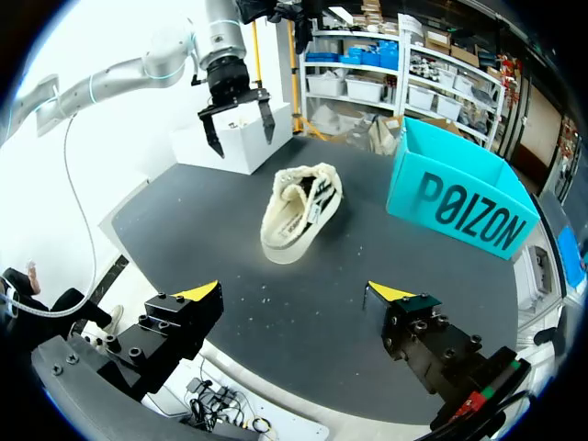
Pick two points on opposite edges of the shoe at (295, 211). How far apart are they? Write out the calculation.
Physical size ≈ 11.2 cm
Endpoints: (268, 204), (327, 220)
Size in the image = sqrt((327 - 268)^2 + (220 - 204)^2) = 61 px
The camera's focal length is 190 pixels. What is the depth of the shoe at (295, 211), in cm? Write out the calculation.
Depth = focal length * physical size / size in the image = 190 * 11.2 / 61 = 34.9 cm
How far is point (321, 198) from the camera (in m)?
0.34
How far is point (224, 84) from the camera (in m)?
0.23
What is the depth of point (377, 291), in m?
0.09
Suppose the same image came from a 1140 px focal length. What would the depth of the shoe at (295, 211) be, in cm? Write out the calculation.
Depth = focal length * physical size / size in the image = 1140 * 11.2 / 61 = 209.3 cm
